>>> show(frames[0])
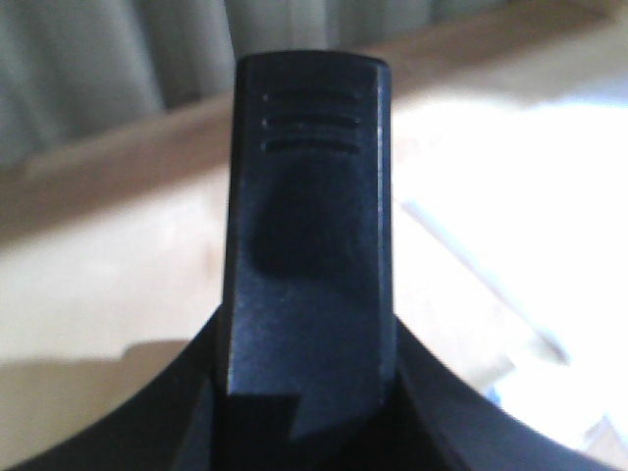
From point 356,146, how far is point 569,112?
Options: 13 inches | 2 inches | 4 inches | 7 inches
13 inches

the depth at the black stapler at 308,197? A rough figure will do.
4 inches.

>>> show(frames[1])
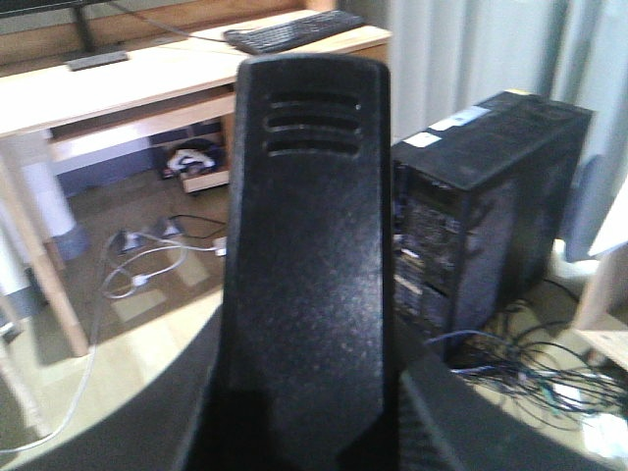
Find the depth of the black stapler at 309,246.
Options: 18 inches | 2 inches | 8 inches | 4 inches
4 inches

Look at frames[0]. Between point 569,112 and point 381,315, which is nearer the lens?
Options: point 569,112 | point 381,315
point 381,315

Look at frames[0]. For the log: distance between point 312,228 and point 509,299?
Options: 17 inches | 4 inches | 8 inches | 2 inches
8 inches

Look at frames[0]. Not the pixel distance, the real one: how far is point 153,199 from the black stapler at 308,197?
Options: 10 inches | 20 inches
10 inches

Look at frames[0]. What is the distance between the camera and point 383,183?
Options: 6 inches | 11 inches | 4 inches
4 inches

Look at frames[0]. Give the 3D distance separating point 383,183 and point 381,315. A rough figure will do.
1 inch.

